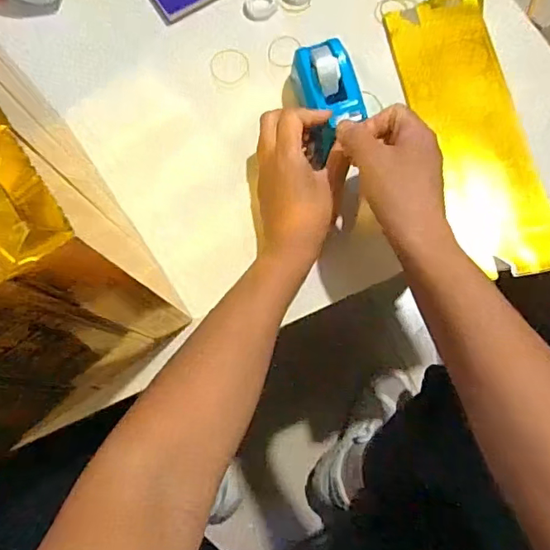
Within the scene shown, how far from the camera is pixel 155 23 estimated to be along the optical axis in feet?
1.85

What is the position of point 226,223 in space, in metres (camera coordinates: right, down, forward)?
(-0.048, -0.052, 0.501)

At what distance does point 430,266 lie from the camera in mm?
349

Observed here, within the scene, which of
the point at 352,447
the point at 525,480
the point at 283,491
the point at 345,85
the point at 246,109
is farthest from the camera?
the point at 283,491

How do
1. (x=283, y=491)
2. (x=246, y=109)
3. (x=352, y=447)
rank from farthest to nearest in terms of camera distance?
(x=283, y=491) > (x=352, y=447) > (x=246, y=109)

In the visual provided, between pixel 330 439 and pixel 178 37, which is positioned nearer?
pixel 178 37

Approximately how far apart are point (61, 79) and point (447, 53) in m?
0.42

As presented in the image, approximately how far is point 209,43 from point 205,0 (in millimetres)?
58

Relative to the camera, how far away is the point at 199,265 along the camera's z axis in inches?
19.08

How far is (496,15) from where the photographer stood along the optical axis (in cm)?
54.0

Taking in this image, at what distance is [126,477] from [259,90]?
397 millimetres

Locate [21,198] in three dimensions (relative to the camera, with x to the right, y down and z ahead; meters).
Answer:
(-0.117, -0.036, 0.233)

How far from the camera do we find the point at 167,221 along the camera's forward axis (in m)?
0.50

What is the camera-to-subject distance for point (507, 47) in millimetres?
527

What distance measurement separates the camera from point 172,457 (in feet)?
1.03

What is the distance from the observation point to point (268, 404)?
975 millimetres

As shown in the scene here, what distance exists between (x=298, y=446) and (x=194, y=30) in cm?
70.1

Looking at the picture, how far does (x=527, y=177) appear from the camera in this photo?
1.594 ft

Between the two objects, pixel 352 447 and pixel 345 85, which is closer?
pixel 345 85

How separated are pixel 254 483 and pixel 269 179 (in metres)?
0.67

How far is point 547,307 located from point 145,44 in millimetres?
593

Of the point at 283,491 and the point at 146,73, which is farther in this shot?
the point at 283,491

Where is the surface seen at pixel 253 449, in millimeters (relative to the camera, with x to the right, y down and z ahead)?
(-40, 310, 958)
